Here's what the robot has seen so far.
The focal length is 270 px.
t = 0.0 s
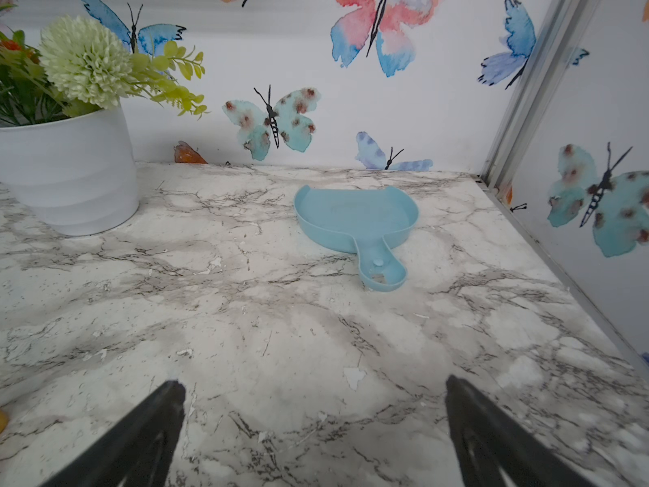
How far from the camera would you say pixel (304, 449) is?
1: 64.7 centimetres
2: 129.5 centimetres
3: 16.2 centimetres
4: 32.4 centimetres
3: 16.2 centimetres

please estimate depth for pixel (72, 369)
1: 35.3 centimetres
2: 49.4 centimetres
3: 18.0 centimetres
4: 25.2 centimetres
3: 18.0 centimetres

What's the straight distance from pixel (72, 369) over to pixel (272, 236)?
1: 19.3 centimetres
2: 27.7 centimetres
1: 19.3 centimetres

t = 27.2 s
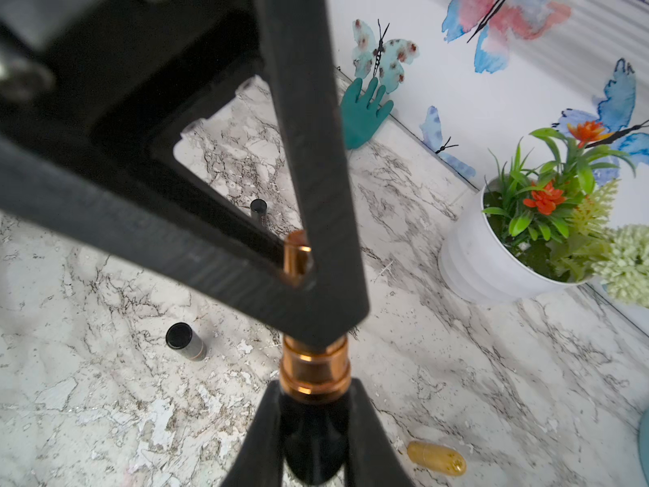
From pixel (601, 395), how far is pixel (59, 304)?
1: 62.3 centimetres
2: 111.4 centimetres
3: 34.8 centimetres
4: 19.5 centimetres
1: 62.3 centimetres

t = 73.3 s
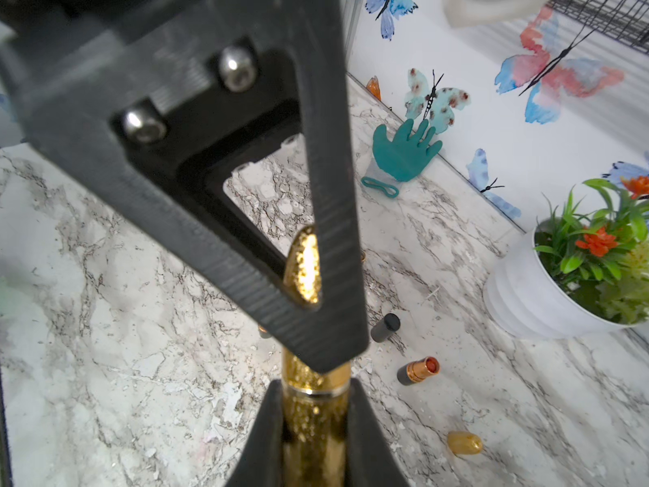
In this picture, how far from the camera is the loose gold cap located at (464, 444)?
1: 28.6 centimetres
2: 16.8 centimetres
1: 28.6 centimetres

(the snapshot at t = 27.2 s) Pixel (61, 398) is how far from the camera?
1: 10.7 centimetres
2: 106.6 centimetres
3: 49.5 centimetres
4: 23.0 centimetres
4: 23.0 centimetres

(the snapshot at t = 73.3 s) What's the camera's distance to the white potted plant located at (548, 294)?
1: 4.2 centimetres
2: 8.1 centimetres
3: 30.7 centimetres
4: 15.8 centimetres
3: 30.7 centimetres

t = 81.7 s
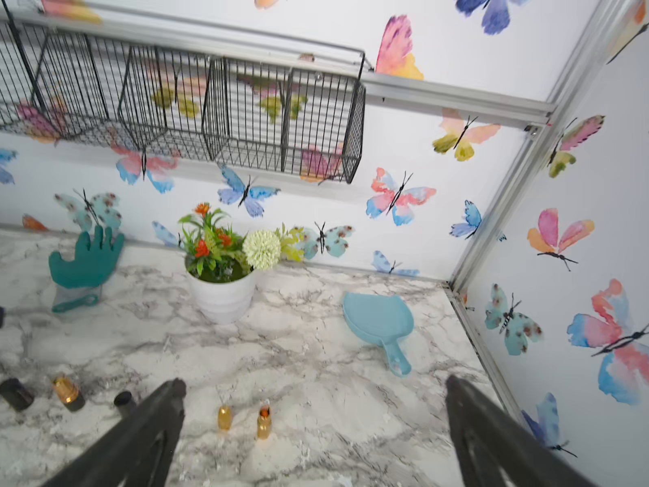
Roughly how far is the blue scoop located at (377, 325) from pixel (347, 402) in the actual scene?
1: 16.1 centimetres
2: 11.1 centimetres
1: 16.1 centimetres

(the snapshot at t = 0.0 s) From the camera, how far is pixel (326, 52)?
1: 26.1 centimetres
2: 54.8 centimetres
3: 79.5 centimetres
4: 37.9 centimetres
4: 37.9 centimetres

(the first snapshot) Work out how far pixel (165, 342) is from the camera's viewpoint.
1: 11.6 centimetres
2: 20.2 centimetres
2: 20.2 centimetres

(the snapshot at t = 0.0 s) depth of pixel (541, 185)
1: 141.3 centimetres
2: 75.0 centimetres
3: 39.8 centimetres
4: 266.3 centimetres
3: 39.8 centimetres

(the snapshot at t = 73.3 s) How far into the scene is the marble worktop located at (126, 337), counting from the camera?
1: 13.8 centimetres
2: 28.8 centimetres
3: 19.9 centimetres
2: 28.8 centimetres

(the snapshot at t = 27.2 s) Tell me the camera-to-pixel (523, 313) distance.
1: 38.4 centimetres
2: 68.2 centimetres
1: 38.4 centimetres

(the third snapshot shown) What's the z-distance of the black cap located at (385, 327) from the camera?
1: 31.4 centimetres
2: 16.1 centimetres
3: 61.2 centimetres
1: 31.4 centimetres

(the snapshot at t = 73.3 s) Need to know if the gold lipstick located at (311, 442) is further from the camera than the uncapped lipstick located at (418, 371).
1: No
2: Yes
1: No

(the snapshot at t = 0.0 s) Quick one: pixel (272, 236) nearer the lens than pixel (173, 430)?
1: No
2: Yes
1: No

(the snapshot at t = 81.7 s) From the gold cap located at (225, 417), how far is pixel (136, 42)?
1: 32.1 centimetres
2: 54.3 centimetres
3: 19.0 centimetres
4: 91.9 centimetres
2: 54.3 centimetres

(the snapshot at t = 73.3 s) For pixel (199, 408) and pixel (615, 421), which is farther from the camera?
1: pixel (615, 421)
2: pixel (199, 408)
1: pixel (615, 421)

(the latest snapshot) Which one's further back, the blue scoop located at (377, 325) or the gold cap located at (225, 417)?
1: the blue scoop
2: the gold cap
1: the blue scoop

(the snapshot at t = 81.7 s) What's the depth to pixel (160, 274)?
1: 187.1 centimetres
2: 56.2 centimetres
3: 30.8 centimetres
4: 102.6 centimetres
2: 56.2 centimetres

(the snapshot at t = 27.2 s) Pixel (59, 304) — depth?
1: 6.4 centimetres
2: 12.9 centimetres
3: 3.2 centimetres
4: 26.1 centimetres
4: 26.1 centimetres

